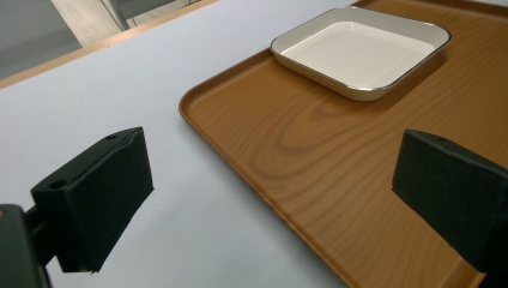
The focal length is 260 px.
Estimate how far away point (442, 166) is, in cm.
7.7
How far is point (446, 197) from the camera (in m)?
0.076
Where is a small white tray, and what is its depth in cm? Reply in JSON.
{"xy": [358, 47], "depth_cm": 30.8}
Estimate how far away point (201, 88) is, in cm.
28.1
